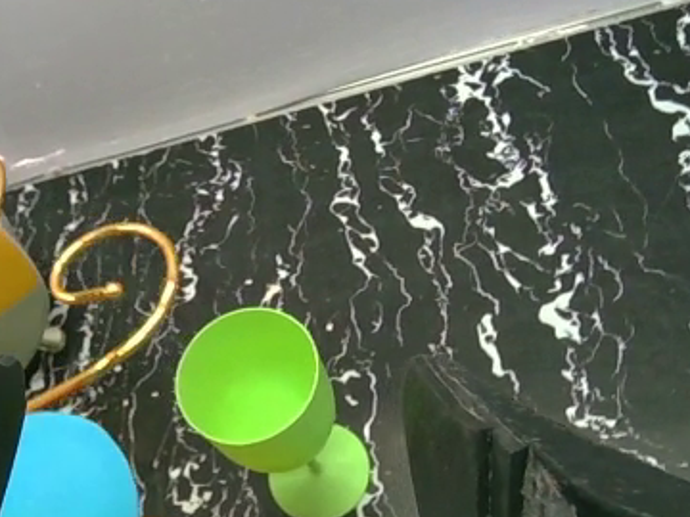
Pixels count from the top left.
Operator: Distance of the surface at (106, 66) from the lens? No need to be exact.
Robot: 0.73 m
Operator: distance the surface at (114, 131) and the surface at (405, 52)
No need to be exact.
Robot: 0.31 m
Operator: Give the depth of the surface at (386, 142) relative to the camera. No need to be exact.
Robot: 0.71 m
Operator: How far back from the lens is the surface at (405, 52)? No need to be exact.
Robot: 0.76 m
